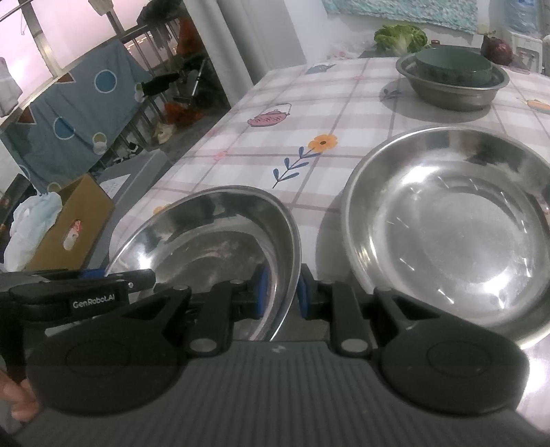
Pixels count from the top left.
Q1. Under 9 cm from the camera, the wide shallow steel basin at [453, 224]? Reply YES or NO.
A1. NO

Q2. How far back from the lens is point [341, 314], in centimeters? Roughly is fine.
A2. About 7 cm

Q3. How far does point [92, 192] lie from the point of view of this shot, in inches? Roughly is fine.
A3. About 20 in

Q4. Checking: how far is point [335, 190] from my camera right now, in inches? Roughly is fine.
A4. About 9 in

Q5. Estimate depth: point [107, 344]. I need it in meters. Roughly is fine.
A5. About 0.05 m

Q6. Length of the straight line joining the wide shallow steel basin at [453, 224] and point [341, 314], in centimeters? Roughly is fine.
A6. About 15 cm

